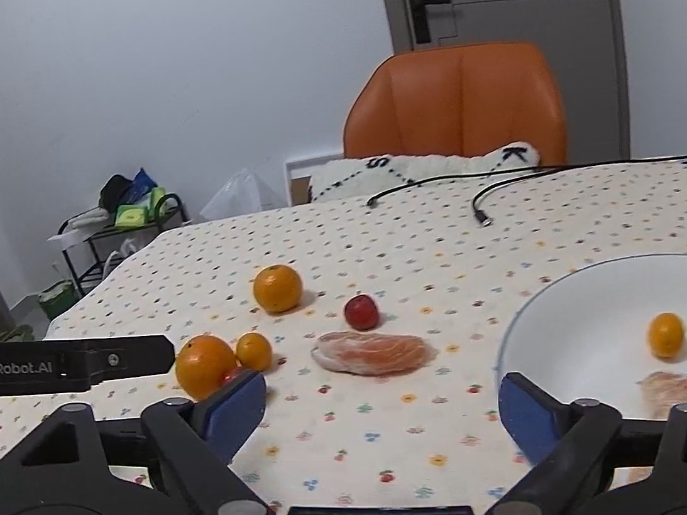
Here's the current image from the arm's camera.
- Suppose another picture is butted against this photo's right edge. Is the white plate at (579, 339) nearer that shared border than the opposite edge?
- Yes.
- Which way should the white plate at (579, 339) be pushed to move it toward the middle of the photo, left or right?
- Left.
